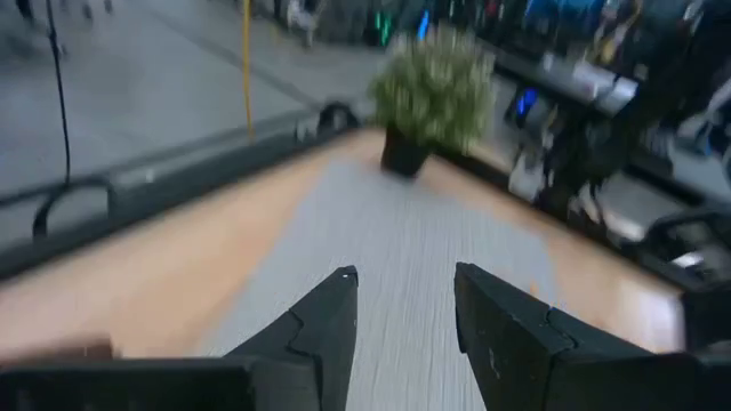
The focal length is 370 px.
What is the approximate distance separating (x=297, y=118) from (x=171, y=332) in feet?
8.32

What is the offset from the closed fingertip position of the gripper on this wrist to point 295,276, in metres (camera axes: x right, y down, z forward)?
(-0.082, 0.047, 0.255)

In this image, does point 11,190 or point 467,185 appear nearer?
point 467,185

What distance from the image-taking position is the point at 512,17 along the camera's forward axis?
103.7cm

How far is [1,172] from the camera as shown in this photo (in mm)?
1434

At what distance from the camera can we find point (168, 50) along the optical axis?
2879mm

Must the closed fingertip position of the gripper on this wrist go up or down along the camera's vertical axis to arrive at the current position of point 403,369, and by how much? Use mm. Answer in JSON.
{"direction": "down", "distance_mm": 120}

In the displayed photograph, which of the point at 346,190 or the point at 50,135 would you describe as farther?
the point at 50,135

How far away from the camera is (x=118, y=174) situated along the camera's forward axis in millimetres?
1655

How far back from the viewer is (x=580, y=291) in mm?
499

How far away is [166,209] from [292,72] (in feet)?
10.77

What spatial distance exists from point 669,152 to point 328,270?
1045 millimetres

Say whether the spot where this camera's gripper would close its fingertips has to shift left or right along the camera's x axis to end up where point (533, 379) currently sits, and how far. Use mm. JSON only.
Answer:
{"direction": "right", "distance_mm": 19}

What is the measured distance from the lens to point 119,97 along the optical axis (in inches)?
84.69

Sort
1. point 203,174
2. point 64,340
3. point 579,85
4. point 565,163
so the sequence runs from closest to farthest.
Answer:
point 64,340 < point 203,174 < point 565,163 < point 579,85

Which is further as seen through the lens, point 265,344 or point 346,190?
point 346,190

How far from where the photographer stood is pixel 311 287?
14.21 inches

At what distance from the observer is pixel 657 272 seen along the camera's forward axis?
1.956ft

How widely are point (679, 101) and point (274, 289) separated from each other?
0.57m

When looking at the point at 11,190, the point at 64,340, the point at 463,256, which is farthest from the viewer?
the point at 11,190

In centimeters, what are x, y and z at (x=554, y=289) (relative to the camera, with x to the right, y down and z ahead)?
(24.5, 10.5, 48.5)

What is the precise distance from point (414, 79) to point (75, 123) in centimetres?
206.0

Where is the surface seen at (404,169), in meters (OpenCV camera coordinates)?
(0.056, -0.062, 0.574)

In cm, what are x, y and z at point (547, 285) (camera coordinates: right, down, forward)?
(23.7, 10.1, 48.7)

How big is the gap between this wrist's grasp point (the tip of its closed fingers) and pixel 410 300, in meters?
0.29

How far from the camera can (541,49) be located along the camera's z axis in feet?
3.54

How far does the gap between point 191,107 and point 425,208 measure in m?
2.24
